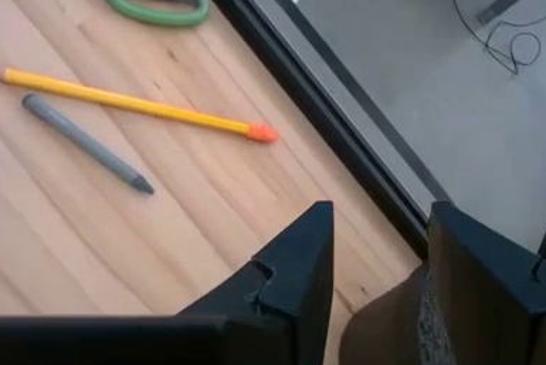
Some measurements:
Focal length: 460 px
Question: For alignment with the yellow pencil, would you move the gripper left or right?
Answer: Left.

Question: For alignment with the grey crayon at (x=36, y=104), would you move the gripper left or right?
Answer: Left.

Question: Along the approach vector, what's the offset from the TCP to the yellow pencil?
Answer: 8.9 inches.

